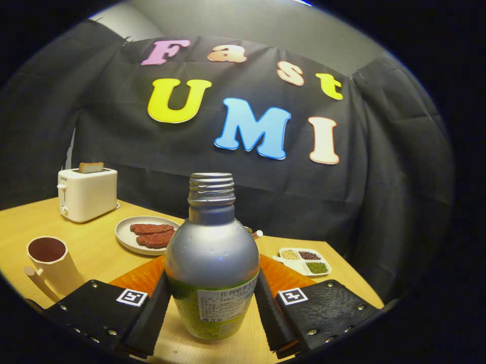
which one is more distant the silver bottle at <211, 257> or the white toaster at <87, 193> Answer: The white toaster is more distant.
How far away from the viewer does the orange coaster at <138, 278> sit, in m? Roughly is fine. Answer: About 0.08 m.
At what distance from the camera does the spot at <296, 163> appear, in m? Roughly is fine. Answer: I'd estimate 0.72 m.
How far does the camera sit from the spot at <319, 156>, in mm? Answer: That's 734 mm.
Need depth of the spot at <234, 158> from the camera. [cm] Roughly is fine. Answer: Roughly 70 cm.
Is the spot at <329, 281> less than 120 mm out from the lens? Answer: Yep
